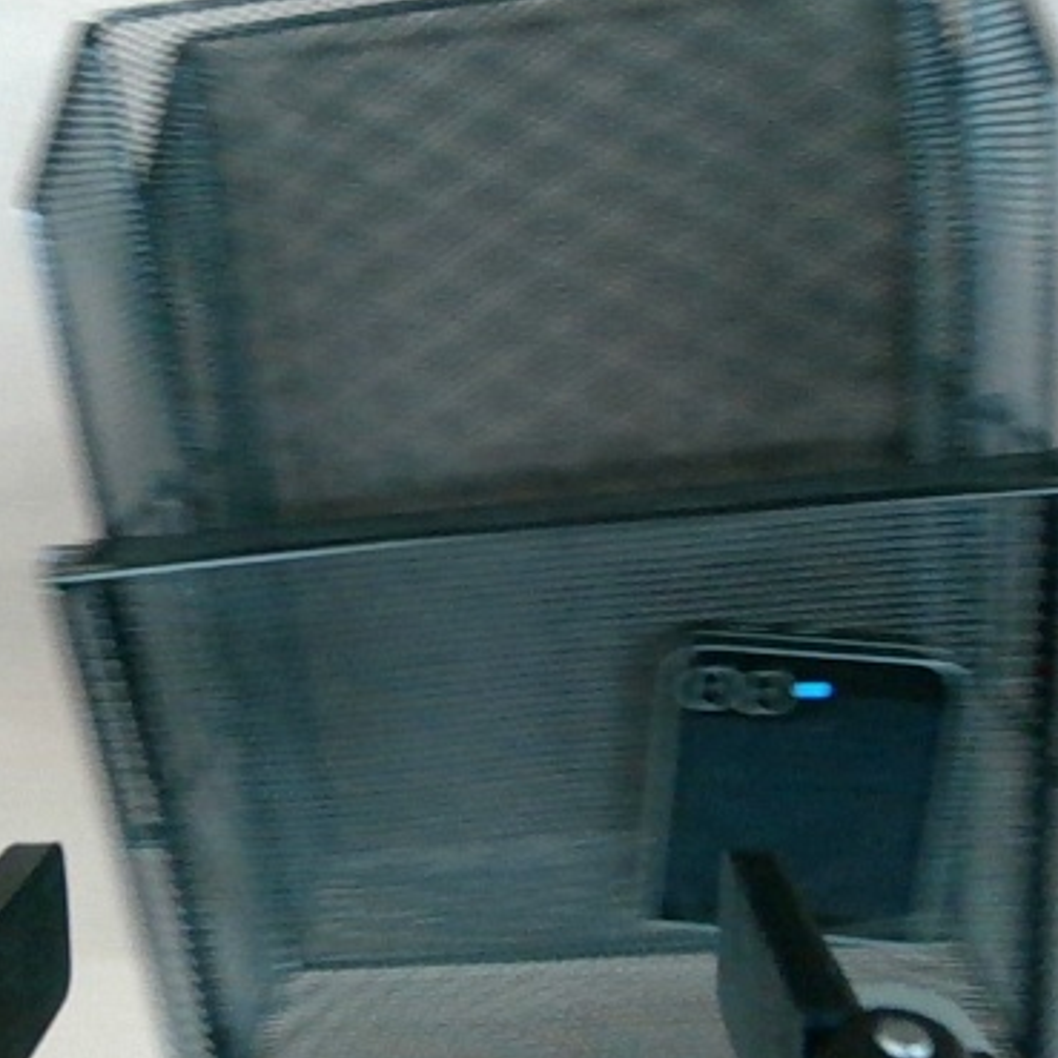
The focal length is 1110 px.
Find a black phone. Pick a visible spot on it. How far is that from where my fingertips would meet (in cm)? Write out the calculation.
Where the fingertips would meet: pixel (404, 878), depth ≈ 16.4 cm
Black phone: pixel (798, 749), depth ≈ 27.6 cm
Ahead = object depth - fingertip depth = 27.6 - 16.4 = 11.2 cm
Right of the fingertips ≈ 9.1 cm
Down from the fingertips ≈ 0.9 cm
Distance = √(ahead² + right² + down²) = √(11.2² + 9.1² + 0.9²) = 14.5 cm
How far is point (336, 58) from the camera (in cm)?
37.3
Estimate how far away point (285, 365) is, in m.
0.406
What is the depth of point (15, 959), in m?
0.132
